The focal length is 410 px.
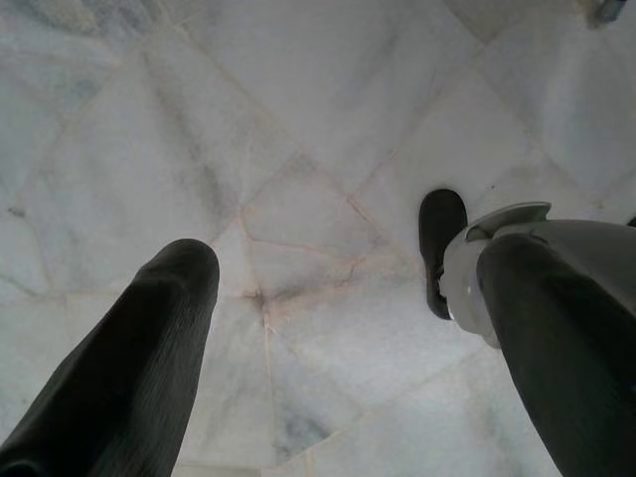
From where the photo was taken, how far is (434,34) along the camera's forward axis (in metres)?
0.553

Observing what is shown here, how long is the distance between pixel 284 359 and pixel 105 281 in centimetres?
31.8

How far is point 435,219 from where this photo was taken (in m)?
0.567

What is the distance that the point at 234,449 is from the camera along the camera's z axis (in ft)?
2.196

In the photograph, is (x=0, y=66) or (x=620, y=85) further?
(x=0, y=66)

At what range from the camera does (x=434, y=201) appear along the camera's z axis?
575 millimetres

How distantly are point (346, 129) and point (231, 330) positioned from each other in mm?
357

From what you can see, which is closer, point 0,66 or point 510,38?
point 510,38

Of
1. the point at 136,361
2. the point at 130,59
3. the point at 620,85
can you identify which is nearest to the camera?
the point at 136,361

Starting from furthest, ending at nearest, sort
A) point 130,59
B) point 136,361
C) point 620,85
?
point 130,59 > point 620,85 > point 136,361

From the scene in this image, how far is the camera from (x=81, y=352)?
62 millimetres

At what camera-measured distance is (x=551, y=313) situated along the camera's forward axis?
7.3 centimetres

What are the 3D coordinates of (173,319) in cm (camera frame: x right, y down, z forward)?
(-2.6, 1.4, 7.2)

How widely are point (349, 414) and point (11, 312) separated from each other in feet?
1.966

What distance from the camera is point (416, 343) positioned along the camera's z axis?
0.610m

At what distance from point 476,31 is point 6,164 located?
74.8cm

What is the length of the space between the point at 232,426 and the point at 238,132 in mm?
472

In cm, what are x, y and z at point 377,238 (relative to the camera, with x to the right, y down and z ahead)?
(8.1, 0.2, 59.8)

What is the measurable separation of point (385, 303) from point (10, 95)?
670mm

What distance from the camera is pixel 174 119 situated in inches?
23.89

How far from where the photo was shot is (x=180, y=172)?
617mm

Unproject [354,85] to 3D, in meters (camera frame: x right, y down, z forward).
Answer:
(0.046, -0.215, 0.572)

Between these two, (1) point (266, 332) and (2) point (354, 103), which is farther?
(1) point (266, 332)
